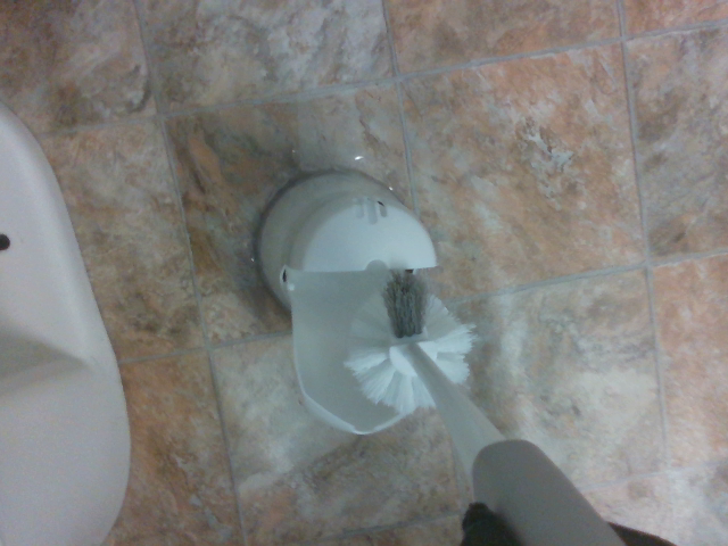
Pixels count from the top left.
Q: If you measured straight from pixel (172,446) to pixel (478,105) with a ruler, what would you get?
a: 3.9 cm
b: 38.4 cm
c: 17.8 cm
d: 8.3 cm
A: b
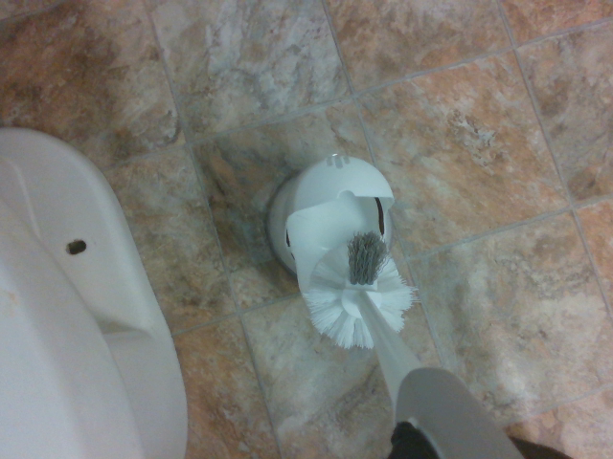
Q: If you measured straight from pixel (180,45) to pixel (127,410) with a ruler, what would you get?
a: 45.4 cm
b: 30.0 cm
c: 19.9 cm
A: a
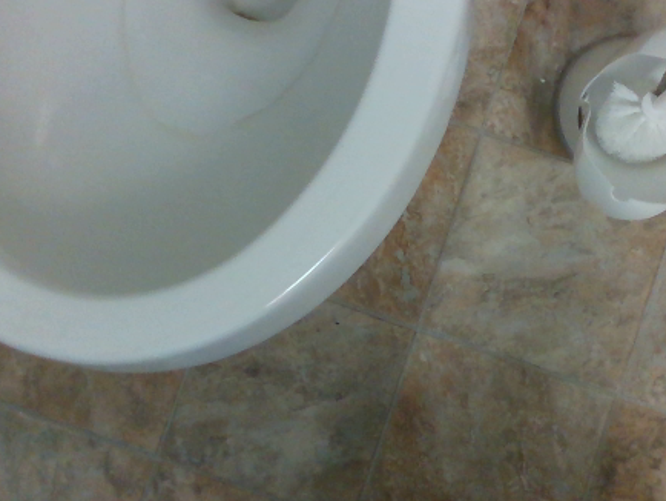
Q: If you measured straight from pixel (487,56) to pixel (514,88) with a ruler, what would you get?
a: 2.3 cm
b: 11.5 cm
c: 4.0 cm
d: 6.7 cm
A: c
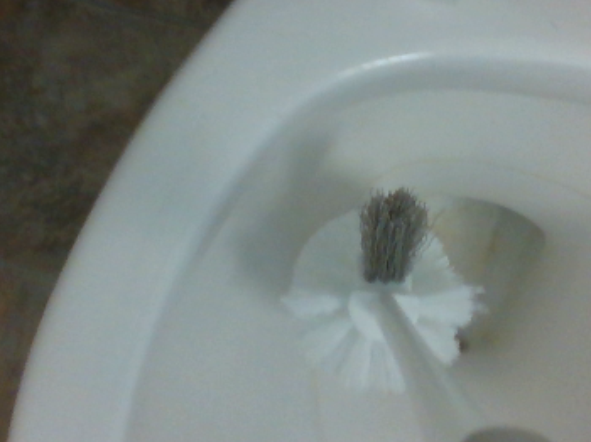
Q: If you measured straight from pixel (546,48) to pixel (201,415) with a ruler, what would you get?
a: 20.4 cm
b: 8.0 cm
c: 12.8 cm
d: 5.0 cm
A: a
